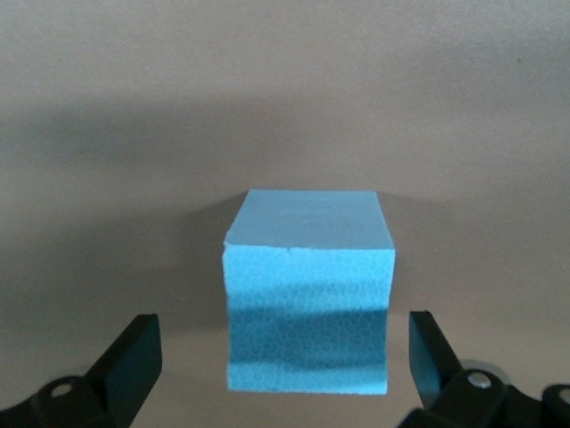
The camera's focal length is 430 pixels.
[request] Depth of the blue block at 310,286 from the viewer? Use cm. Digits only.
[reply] 13.1
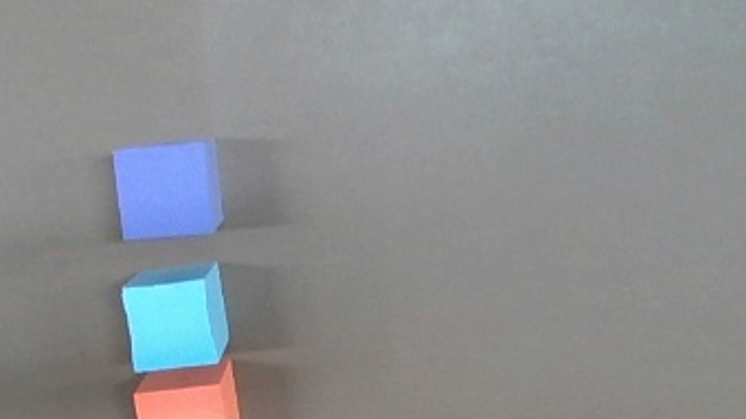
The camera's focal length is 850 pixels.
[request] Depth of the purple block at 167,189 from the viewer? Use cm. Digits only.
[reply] 55.2
